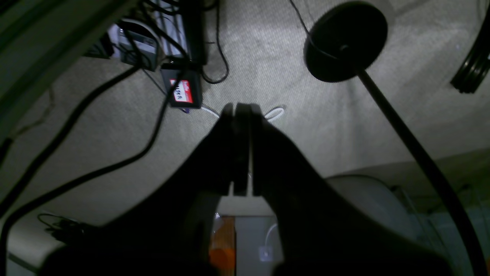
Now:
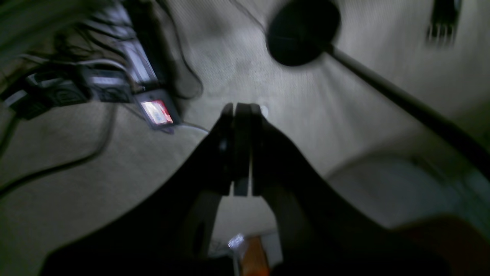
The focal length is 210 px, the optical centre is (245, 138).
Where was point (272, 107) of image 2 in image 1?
[288, 110]
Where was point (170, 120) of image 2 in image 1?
[190, 101]
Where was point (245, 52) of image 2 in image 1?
[281, 53]
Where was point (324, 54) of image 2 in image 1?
[354, 76]
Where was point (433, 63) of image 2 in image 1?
[446, 110]
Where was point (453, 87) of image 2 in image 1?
[453, 135]
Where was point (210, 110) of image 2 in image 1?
[229, 98]
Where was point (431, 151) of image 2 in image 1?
[411, 184]
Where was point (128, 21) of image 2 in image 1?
out of view
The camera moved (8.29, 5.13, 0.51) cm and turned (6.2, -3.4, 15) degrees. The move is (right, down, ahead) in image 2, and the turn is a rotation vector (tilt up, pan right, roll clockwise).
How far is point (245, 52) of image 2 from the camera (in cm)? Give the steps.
In image 1: (281, 53)
Lens distortion: small
Without the rotation = (281, 53) rotated by (-6.2, 3.4, -15) degrees = (272, 70)
Parallax in x = 272 - 245 = 27 px
Pixels from centre = 272 - 245 = 27 px
Depth = (focal length × move right - pixels from centre × move ahead) / parallax = (210 × 8.29 - 27 × 0.51) / 27 = (1740.9 - 13.77) / 27 = 1727.13 / 27 = 64.0 cm
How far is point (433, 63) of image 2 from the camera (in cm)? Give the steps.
In image 1: (446, 110)
Lens distortion: small
Without the rotation = (446, 110) rotated by (-6.2, 3.4, -15) degrees = (454, 77)
Parallax in x = 454 - 433 = 21 px
Pixels from centre = 454 - 245 = 209 px
Depth = (focal length × move right - pixels from centre × move ahead) / parallax = (210 × 8.29 - 209 × 0.51) / 21 = (1740.9 - 106.59) / 21 = 1634.31 / 21 = 77.8 cm
